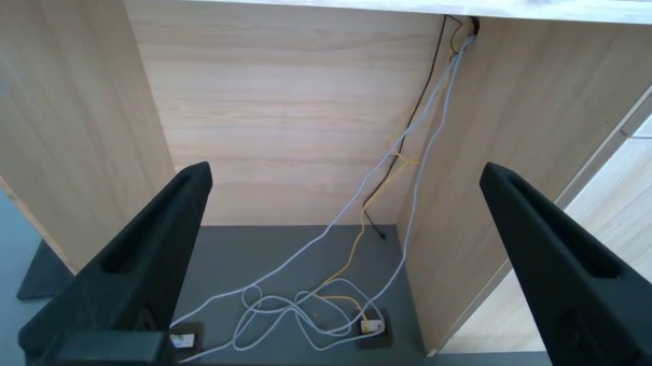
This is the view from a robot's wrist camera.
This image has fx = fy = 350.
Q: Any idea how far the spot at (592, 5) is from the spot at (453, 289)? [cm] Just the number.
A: 72.0
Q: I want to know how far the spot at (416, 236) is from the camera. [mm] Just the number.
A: 1117
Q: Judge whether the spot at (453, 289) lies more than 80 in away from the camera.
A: no
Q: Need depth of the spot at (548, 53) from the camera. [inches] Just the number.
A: 23.1
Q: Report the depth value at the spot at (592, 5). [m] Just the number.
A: 0.306
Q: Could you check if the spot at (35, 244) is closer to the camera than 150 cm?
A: yes
